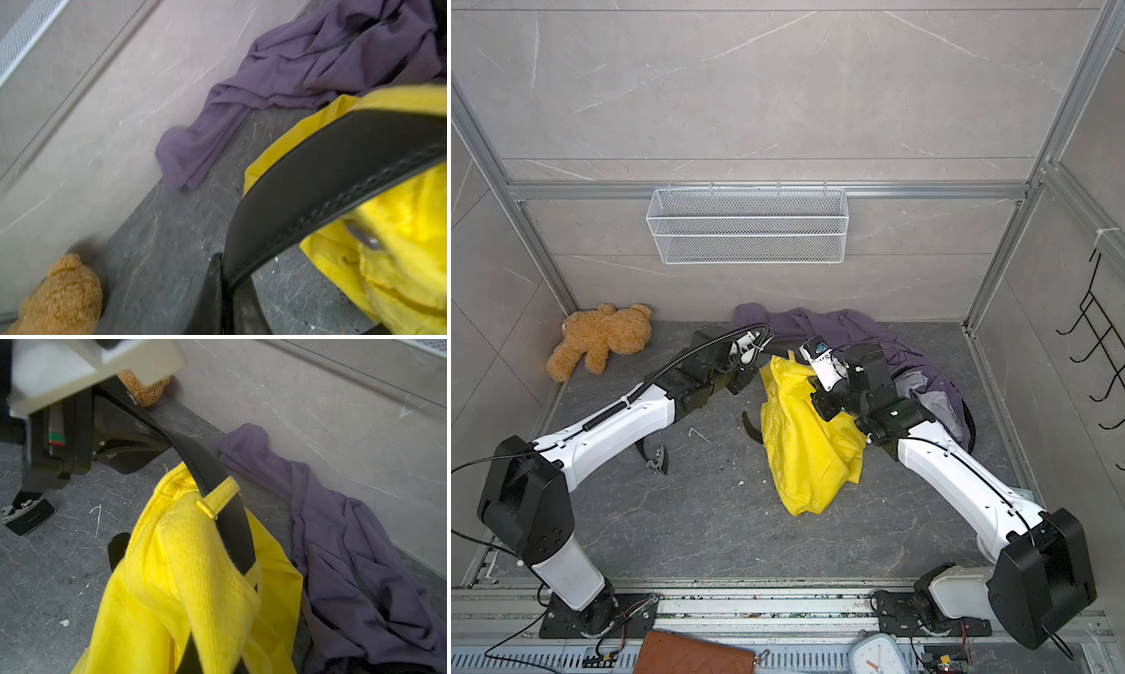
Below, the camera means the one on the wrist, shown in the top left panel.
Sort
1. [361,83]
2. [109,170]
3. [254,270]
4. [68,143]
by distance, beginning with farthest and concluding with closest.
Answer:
[109,170] > [68,143] > [361,83] > [254,270]

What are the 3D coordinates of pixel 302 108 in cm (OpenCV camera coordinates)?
(14.3, -10.0, 33.1)

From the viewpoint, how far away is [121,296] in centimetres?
38.7

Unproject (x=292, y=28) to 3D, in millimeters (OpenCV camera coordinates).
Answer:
(143, -268, 372)

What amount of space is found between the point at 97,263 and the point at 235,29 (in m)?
0.582

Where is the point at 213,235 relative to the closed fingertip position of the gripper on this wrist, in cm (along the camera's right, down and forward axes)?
(-2.0, 6.4, 23.8)

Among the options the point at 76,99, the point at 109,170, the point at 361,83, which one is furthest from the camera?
the point at 109,170

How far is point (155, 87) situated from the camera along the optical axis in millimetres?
356

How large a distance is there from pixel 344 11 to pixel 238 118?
0.237m

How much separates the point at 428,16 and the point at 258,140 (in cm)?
27.0

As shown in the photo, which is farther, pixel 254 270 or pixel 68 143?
pixel 68 143

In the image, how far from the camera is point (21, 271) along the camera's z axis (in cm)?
40.7

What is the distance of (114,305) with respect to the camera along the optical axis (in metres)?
0.387

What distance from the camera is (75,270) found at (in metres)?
0.382

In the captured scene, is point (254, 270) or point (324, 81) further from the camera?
point (324, 81)

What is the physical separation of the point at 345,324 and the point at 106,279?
446 millimetres

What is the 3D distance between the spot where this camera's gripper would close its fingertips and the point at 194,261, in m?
0.268

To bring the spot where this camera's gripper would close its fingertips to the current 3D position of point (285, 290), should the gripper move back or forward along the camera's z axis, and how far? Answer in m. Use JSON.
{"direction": "forward", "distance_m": 0.159}

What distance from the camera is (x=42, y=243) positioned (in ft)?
1.307

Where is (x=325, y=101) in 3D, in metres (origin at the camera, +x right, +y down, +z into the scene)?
(0.170, -0.103, 0.304)

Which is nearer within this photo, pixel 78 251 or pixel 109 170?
pixel 109 170

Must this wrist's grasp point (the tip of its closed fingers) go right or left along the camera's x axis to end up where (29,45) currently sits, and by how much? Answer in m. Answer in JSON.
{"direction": "left", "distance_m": 0.244}

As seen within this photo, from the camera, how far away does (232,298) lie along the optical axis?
0.070m

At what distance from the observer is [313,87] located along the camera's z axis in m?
0.298

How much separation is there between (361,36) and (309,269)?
1.049 feet

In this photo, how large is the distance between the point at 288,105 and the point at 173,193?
28.8 cm

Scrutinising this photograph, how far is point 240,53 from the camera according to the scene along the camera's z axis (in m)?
0.417
